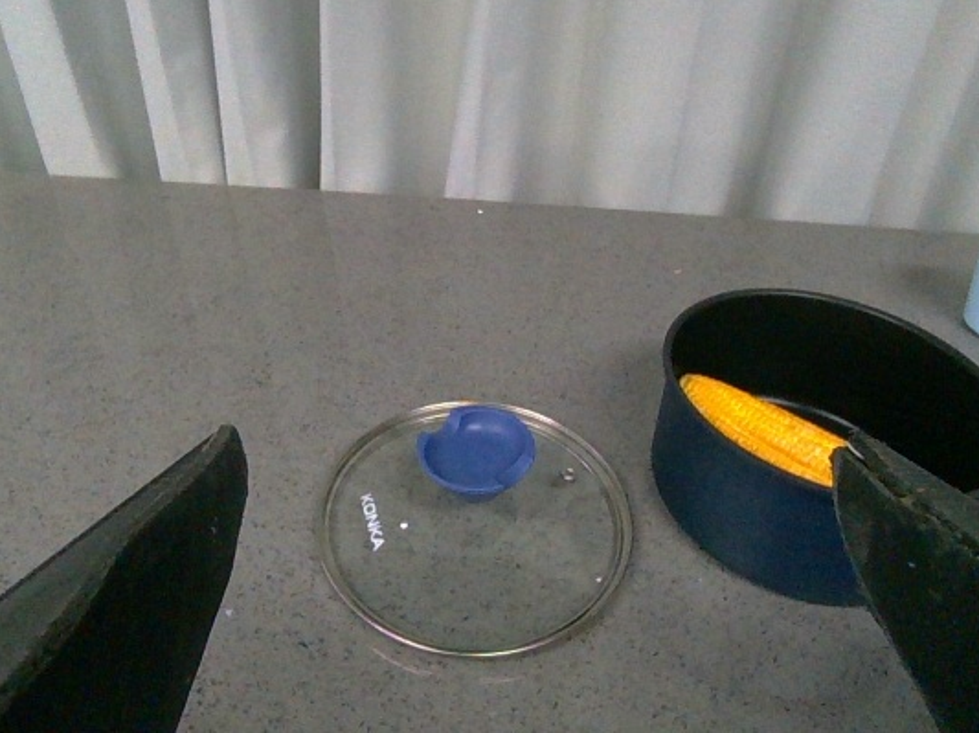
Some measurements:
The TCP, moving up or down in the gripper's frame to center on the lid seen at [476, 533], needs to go 0.23 m down.
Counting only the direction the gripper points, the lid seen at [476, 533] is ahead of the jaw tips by 0.20 m.
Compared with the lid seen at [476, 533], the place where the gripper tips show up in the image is higher.
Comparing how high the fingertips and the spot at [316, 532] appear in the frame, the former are higher.
